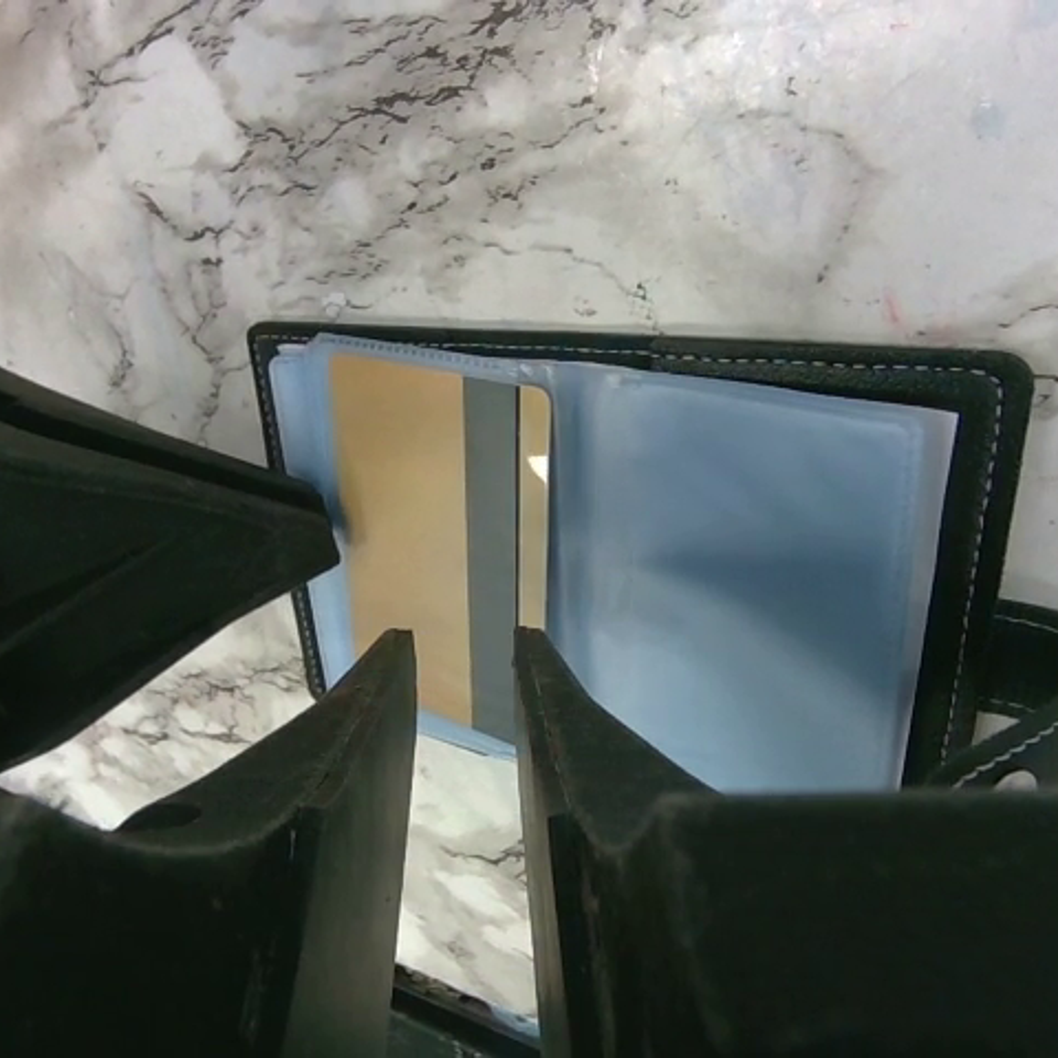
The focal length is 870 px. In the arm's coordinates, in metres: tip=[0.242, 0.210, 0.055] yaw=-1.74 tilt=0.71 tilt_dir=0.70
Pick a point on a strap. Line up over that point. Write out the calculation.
Strap: pixel (1048, 673)
Where the gripper would land: (558, 571)
Offset right in the image ~ 0.086 m
Offset up in the image ~ 0.002 m
Image right, in the arm's axes = (cos(yaw), sin(yaw)) = (cos(-1.74), sin(-1.74)) = (-0.168, -0.986)
Image up, in the arm's axes = (-sin(yaw), cos(yaw)) = (0.986, -0.168)
Move = offset right * image right + offset up * image up = 0.086 * (-0.168, -0.986) + 0.002 * (0.986, -0.168) = (-0.012, -0.085) m
Target = tip + move = (0.242, 0.210) + (-0.012, -0.085) = (0.230, 0.125) m
Distance to move = sqrt((-0.012)**2 + (-0.085)**2) = 0.086 m
Already lined up (within 0.02 m)? 0.086 >= 0.02, so no
